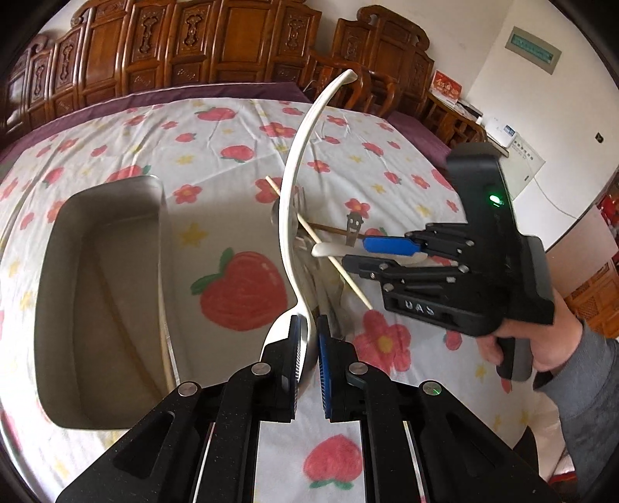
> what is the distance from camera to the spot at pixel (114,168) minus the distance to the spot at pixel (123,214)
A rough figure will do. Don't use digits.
Two inches.
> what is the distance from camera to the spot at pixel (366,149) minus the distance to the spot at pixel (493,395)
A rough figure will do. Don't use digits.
Nine inches.
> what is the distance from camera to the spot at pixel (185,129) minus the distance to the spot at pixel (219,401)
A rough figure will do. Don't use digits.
Ten inches.
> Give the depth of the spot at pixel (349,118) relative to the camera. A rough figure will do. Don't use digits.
Twenty inches.
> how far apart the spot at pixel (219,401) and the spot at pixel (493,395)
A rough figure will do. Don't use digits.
Thirteen inches.
